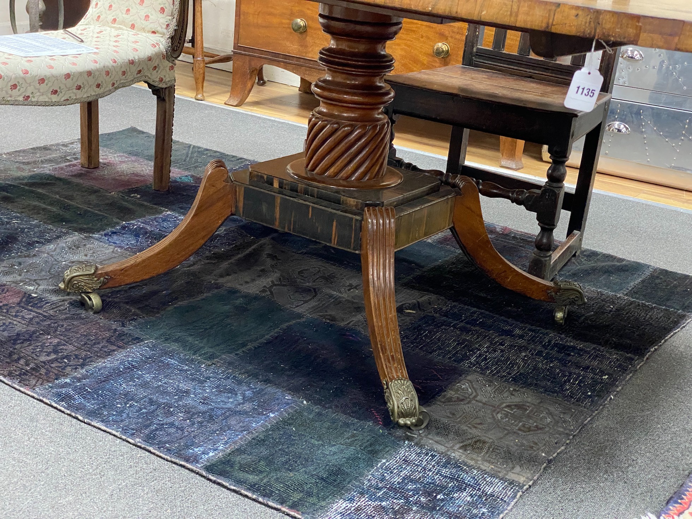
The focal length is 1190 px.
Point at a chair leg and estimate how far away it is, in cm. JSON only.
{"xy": [549, 211], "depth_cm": 281.5}
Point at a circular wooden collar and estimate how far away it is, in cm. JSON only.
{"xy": [342, 183], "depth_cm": 250.7}
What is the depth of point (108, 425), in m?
2.189
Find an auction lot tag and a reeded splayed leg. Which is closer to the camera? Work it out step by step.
Auction lot tag: pixel (584, 89), depth ≈ 196.6 cm
Reeded splayed leg: pixel (385, 315), depth ≈ 236.5 cm
Depths: 196.6 < 236.5
Closer: auction lot tag
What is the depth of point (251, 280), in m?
2.817
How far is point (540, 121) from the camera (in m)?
2.741
